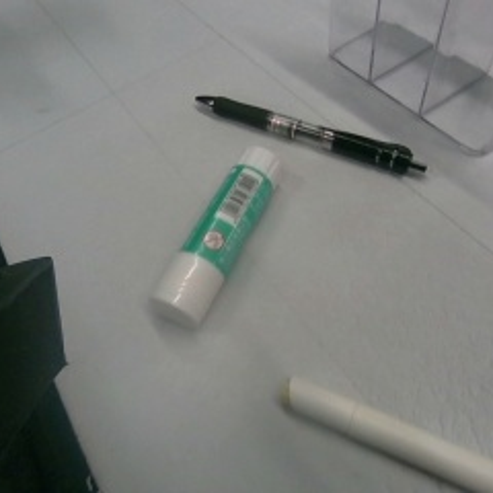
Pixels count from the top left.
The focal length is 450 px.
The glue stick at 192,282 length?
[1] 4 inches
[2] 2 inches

1

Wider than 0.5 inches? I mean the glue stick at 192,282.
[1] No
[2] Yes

2

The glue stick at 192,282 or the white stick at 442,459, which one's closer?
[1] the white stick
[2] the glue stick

1

